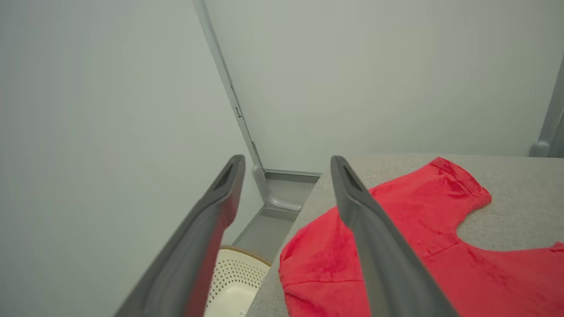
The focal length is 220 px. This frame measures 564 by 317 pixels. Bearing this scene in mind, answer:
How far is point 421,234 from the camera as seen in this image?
26.1 centimetres

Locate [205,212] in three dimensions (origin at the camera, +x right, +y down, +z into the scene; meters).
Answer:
(-0.025, 0.021, 0.071)

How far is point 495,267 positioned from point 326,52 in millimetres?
646

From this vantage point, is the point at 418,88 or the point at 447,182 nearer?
the point at 447,182

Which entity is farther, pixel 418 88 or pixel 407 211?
pixel 418 88

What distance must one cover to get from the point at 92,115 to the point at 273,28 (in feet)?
1.885

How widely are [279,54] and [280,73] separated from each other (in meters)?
0.067

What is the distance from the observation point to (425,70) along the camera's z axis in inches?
22.92

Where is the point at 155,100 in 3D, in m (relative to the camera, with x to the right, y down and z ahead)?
(-0.294, -0.119, 0.496)

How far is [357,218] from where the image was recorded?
0.079 meters

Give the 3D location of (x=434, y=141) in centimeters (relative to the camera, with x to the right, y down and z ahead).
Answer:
(48.2, -3.1, 66.6)

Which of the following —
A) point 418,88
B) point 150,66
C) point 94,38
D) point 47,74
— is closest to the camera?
point 47,74

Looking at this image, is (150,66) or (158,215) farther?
(158,215)

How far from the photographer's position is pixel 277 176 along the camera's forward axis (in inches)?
42.75

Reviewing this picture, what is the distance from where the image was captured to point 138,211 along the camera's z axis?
48.8cm

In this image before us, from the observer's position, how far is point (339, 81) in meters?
0.708

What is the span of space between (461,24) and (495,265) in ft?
1.849

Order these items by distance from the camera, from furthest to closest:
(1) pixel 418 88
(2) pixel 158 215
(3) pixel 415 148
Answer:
(3) pixel 415 148 → (1) pixel 418 88 → (2) pixel 158 215

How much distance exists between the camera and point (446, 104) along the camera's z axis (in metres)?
0.600

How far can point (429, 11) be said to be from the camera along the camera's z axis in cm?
51.5

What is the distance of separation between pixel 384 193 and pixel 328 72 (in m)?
0.495

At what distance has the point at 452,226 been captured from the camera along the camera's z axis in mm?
258

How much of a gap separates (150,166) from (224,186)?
1.666 ft
